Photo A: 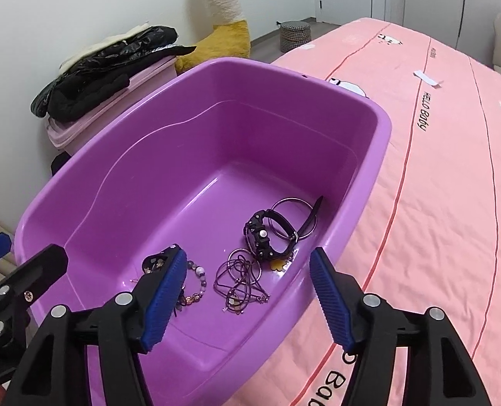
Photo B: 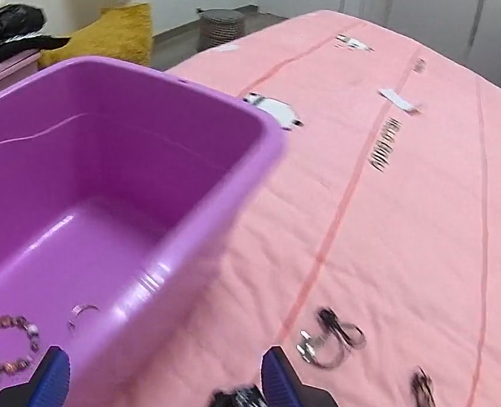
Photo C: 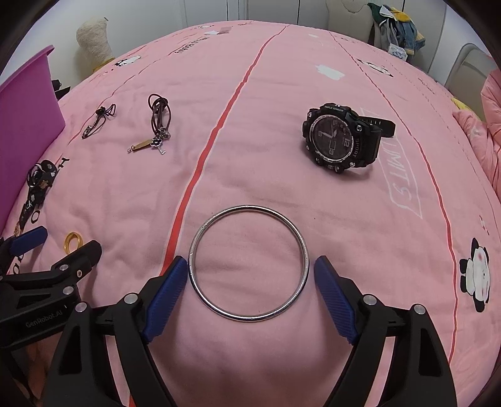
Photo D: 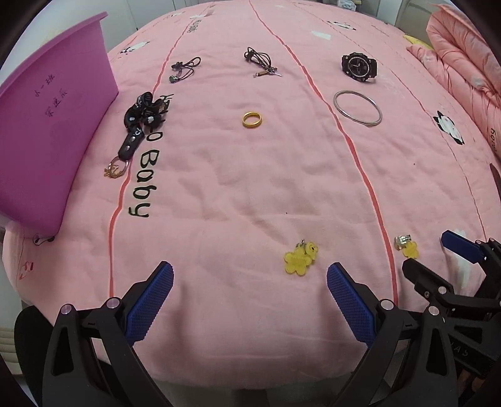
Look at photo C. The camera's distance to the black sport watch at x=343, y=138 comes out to 0.122 metres.
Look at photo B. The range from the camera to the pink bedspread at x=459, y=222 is 0.520 metres.
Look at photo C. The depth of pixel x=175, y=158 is 0.148 metres.
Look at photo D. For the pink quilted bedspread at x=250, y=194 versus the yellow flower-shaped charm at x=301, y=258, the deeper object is the pink quilted bedspread.
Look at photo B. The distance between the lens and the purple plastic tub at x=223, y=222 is 0.207 metres.
